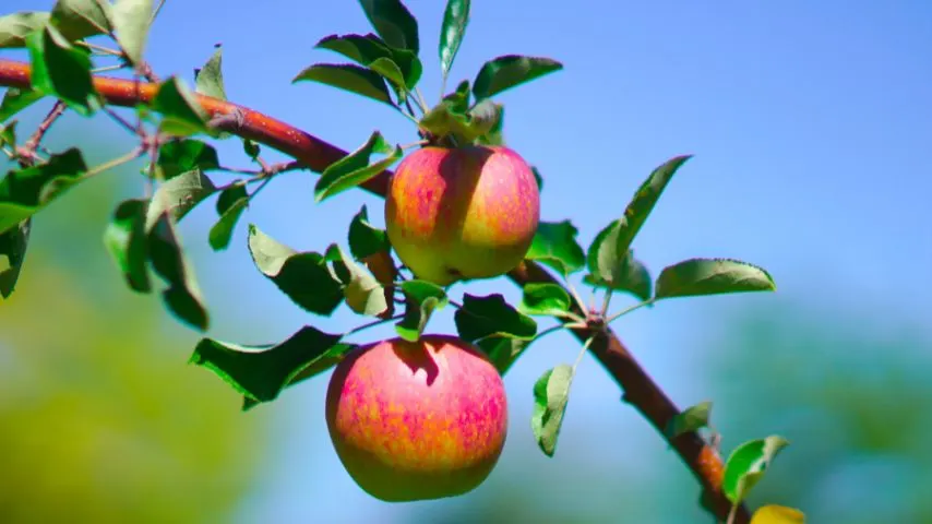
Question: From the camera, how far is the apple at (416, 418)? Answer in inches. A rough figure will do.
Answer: 25 in

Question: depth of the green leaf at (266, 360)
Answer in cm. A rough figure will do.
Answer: 62 cm

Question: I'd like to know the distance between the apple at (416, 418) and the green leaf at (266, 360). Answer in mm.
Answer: 66 mm

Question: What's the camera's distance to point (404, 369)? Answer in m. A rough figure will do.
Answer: 0.63 m

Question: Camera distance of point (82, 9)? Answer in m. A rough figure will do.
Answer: 0.62 m

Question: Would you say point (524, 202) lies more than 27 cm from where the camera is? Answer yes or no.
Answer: yes

